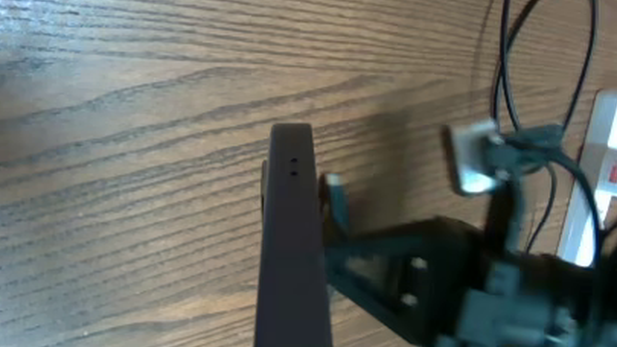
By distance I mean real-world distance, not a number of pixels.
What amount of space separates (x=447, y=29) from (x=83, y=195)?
10.08 inches

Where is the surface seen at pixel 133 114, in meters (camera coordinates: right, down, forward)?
(-0.076, -0.025, 0.216)

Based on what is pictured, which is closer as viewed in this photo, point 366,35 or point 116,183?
point 116,183

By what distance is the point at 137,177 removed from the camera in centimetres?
22.4

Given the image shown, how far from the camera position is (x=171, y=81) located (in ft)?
0.737

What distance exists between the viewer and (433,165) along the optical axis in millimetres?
373

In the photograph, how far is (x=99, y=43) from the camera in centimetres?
20.1

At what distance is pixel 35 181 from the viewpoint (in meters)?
0.196

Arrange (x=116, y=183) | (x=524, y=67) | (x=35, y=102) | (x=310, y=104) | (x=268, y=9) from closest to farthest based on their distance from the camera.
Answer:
(x=35, y=102) → (x=116, y=183) → (x=268, y=9) → (x=310, y=104) → (x=524, y=67)

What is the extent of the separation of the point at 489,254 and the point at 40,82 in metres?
0.218

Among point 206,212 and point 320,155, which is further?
point 320,155

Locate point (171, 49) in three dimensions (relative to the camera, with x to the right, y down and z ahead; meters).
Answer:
(-0.061, -0.055, 0.221)

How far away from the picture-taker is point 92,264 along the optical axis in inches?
8.64

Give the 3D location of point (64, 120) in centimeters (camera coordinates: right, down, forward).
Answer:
(-9.8, -2.1, 19.9)

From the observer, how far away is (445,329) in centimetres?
25.5

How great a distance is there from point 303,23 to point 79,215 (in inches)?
5.77

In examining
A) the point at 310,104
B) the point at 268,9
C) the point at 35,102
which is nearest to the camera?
the point at 35,102

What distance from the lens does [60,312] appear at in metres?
0.215

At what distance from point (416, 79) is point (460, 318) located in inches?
6.45

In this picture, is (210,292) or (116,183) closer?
(116,183)

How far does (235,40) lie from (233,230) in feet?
0.322

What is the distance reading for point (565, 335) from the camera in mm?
255

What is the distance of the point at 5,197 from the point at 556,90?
46.1 cm
